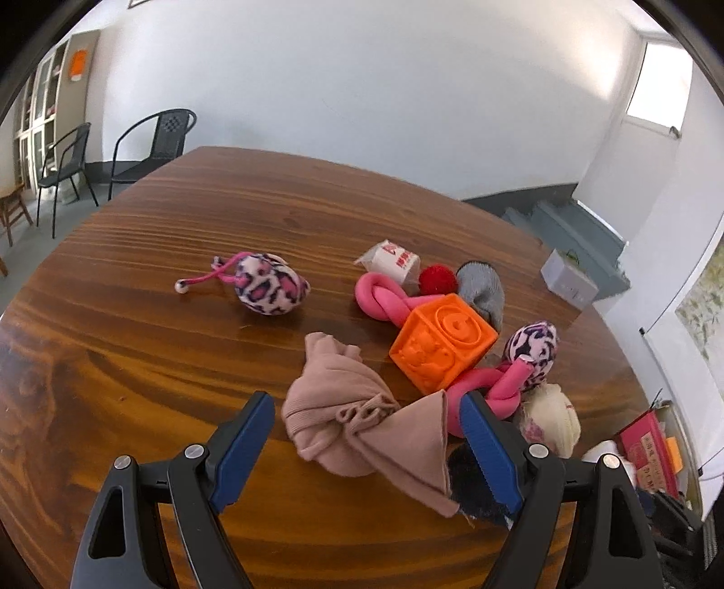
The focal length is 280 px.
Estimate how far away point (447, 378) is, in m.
0.178
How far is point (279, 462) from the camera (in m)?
0.137
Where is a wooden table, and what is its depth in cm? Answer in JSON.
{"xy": [180, 218], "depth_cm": 26.9}
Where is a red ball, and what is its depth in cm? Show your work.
Pixel: (438, 278)
Opposite edges: (418, 279), (456, 278)
Apparent size = sqrt((456 - 418)**2 + (279 - 278)**2) = 38 px
Physical size ~ 3.8 cm
Depth = focal length * physical size / apparent size = 280 * 3.8 / 38 = 28.0 cm
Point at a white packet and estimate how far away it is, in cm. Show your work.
Pixel: (392, 260)
Opposite edges: (368, 250), (417, 276)
Apparent size = sqrt((417 - 368)**2 + (276 - 250)**2) = 55 px
Physical size ~ 5.5 cm
Depth = focal length * physical size / apparent size = 280 * 5.5 / 55 = 28.0 cm
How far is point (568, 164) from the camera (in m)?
1.377
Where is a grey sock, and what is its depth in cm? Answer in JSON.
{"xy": [482, 290], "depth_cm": 23.2}
